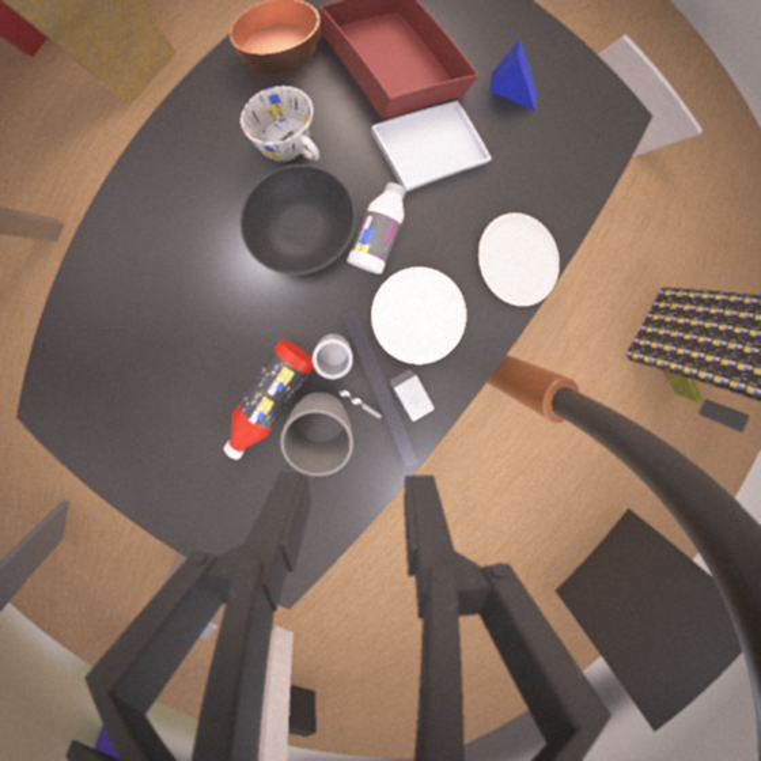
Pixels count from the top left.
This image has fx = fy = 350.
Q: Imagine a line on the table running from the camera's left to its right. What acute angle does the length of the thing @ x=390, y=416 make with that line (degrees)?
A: 68
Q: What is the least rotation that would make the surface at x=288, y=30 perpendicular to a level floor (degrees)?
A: 88
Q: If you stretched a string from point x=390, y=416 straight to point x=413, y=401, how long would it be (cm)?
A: 5.4
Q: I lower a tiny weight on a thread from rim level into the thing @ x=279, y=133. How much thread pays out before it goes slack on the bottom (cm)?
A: 8.3
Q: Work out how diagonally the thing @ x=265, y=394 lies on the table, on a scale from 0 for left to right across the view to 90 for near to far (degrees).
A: 53
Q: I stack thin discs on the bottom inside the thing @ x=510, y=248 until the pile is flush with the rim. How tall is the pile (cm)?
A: 0.8
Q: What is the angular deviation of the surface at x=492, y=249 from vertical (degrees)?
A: 88
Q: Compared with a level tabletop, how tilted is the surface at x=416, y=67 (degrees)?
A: 0
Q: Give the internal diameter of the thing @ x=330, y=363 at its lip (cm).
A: 4.5
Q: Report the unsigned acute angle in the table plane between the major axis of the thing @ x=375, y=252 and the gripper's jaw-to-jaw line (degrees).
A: 69
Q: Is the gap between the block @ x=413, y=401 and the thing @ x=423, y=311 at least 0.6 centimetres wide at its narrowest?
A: yes
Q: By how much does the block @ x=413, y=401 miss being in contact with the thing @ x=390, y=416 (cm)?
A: 0.7
